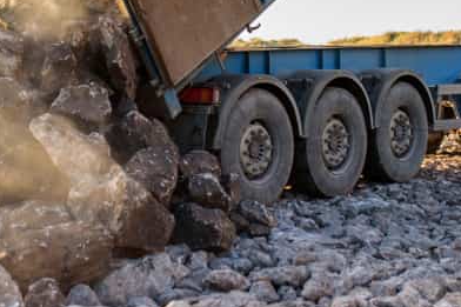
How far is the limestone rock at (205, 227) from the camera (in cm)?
546.9
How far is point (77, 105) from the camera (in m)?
5.51
